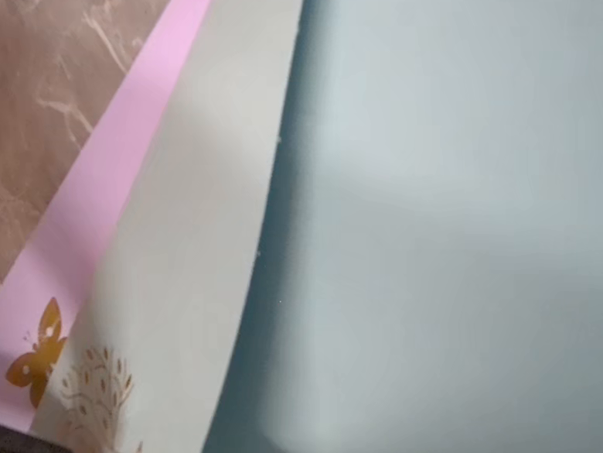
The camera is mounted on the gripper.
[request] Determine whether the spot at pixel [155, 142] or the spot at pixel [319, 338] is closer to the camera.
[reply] the spot at pixel [319, 338]
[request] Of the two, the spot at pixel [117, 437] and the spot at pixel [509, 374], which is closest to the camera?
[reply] the spot at pixel [509, 374]
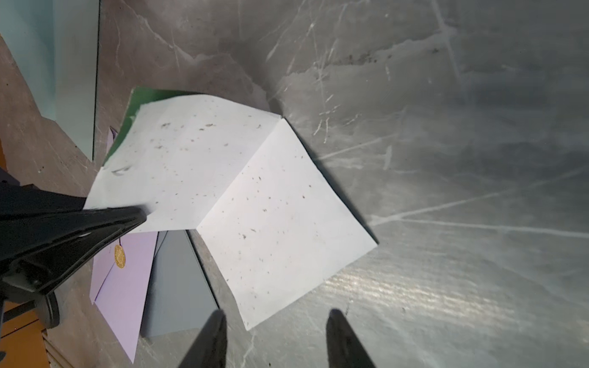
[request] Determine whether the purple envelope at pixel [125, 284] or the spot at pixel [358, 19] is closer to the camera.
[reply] the spot at pixel [358, 19]
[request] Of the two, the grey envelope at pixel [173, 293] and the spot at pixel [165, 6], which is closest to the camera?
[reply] the spot at pixel [165, 6]
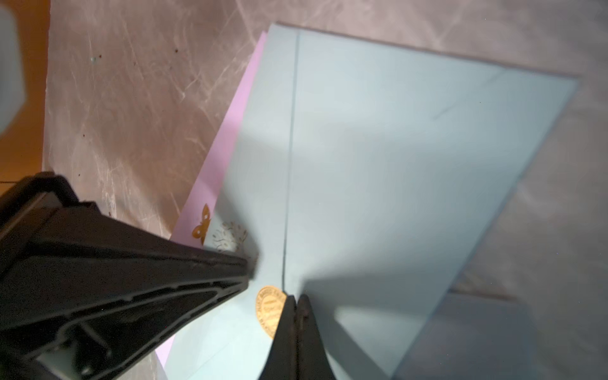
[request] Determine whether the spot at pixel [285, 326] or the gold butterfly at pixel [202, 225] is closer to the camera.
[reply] the spot at pixel [285, 326]
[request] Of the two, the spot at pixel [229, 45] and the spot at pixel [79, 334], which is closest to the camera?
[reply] the spot at pixel [79, 334]
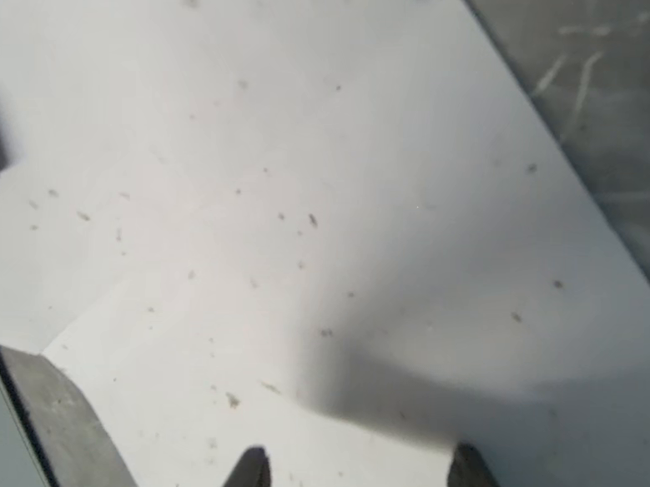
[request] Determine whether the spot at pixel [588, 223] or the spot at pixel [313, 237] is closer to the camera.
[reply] the spot at pixel [588, 223]
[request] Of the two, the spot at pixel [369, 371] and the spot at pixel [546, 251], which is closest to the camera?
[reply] the spot at pixel [546, 251]
